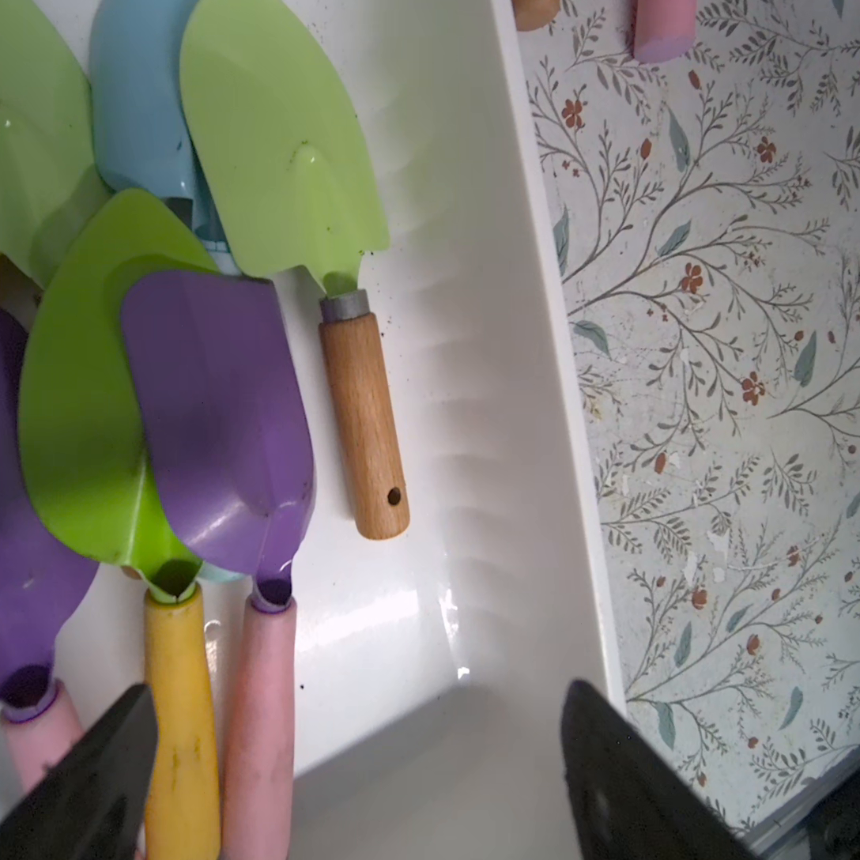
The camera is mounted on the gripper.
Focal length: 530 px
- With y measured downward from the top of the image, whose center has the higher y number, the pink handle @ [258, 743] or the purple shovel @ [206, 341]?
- The pink handle.
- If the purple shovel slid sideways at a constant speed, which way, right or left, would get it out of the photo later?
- Right.
